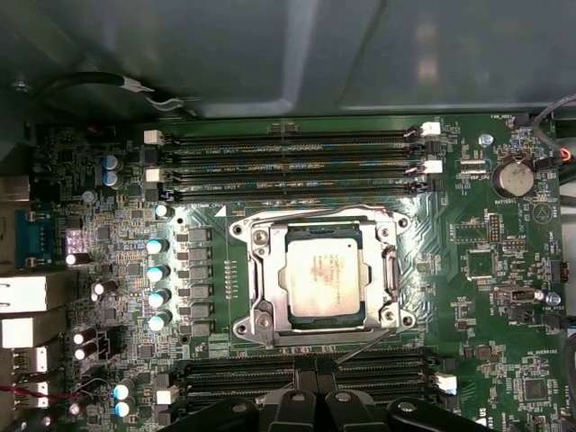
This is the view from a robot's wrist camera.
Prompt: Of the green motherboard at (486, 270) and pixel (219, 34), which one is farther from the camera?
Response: the green motherboard at (486, 270)

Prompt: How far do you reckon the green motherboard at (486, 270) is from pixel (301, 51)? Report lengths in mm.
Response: approximately 161 mm

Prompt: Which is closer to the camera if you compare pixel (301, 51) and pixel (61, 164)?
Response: pixel (301, 51)

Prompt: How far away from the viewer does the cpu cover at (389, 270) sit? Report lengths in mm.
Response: approximately 198 mm

